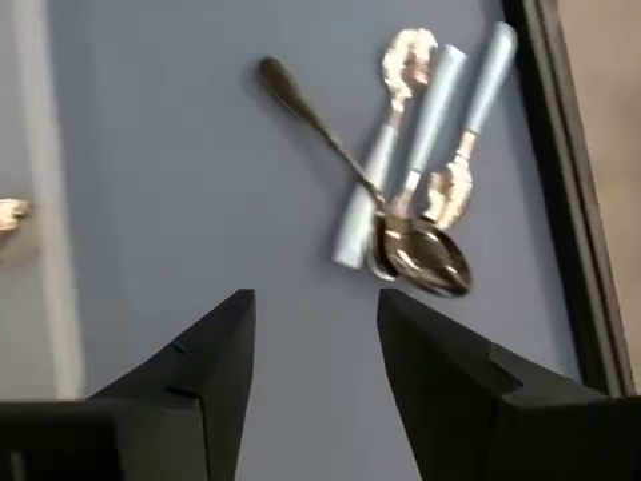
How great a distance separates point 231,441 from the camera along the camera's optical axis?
0.254 ft

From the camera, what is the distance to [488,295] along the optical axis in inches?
10.97

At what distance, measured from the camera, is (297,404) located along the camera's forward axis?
22.8 cm

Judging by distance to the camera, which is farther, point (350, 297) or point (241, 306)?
point (350, 297)

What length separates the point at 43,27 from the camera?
0.21m

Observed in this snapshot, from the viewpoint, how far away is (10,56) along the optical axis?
0.20 m

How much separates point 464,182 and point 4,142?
0.826 feet

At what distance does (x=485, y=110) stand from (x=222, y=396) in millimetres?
272

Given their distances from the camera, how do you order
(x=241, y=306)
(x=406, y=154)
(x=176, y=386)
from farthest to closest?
1. (x=406, y=154)
2. (x=241, y=306)
3. (x=176, y=386)

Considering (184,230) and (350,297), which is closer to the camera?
(184,230)

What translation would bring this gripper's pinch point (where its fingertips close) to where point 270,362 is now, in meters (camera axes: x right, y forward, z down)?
(-0.029, 0.116, 0.046)

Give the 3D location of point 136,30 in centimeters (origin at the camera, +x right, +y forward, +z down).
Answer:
(-9.8, 22.3, -11.3)

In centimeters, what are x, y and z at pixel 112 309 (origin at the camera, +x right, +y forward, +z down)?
(-10.1, 20.2, 3.3)

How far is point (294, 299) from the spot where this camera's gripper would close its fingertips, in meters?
0.13

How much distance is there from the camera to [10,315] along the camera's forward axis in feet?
0.61

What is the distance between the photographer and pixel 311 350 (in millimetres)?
235

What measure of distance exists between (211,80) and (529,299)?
0.783ft

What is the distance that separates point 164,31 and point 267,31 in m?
0.06

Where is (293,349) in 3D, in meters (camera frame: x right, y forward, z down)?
(-0.015, 0.231, 0.058)

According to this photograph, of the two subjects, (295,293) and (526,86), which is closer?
(295,293)

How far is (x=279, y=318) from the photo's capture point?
0.757ft

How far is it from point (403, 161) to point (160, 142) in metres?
0.14

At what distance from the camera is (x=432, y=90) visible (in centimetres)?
27.9

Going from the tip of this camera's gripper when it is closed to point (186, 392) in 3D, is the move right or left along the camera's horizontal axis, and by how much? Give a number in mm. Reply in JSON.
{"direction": "left", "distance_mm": 20}

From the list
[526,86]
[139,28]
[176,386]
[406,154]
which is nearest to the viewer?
[176,386]

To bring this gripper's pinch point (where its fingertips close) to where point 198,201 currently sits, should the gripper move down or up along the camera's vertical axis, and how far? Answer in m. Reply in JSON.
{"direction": "up", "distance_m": 0.039}

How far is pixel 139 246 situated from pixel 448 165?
0.19 metres
